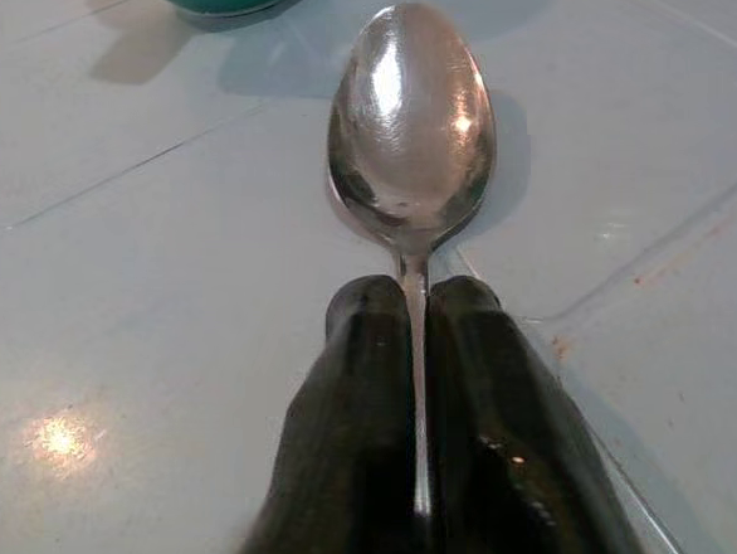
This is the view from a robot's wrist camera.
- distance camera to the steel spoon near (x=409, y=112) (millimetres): 124
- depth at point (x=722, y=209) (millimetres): 111
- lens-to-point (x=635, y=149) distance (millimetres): 123
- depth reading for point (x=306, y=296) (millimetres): 110
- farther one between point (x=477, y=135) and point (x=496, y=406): point (x=477, y=135)
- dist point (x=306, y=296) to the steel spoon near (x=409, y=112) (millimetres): 52
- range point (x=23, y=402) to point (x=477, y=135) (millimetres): 119
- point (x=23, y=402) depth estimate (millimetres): 106
